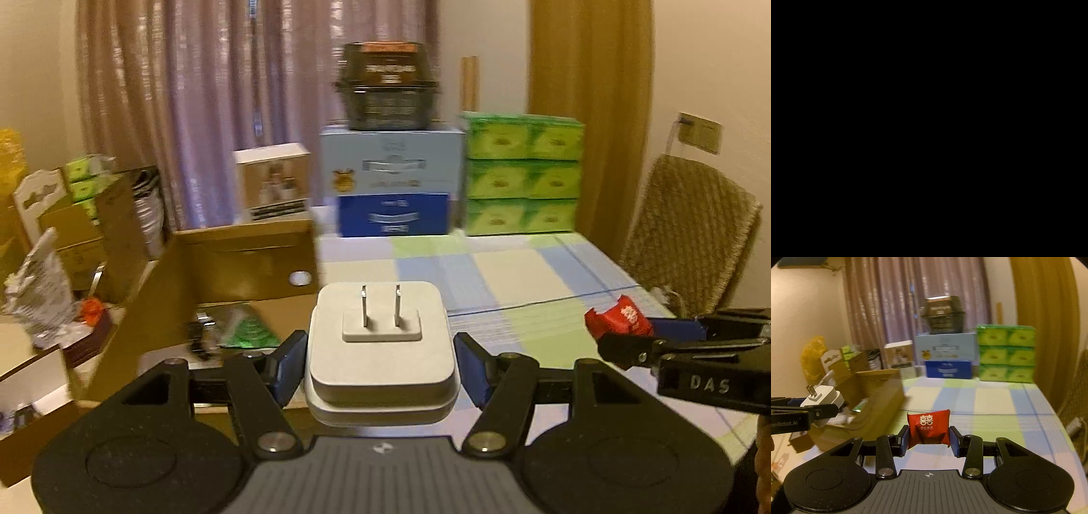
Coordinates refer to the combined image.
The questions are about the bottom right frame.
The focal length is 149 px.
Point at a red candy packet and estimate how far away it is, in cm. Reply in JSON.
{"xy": [929, 429], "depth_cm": 13.6}
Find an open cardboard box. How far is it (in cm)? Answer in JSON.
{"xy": [882, 395], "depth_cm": 41.0}
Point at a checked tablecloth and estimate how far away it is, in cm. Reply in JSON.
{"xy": [989, 411], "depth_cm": 46.1}
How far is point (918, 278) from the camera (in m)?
1.279
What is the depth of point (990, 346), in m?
0.565
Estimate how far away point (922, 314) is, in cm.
60.8
